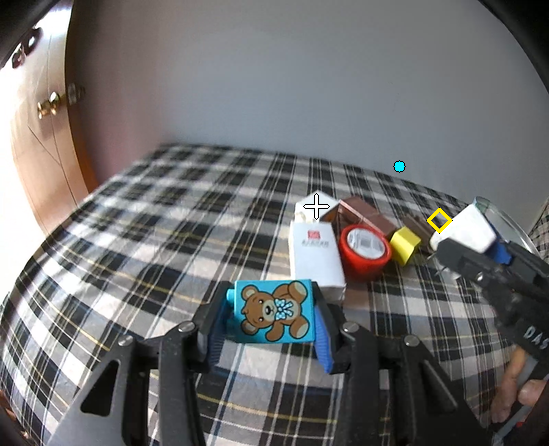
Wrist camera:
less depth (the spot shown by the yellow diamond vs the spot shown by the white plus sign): the spot shown by the white plus sign
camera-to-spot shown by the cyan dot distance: 14.8 in
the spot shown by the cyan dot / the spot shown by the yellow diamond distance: 6.2 in
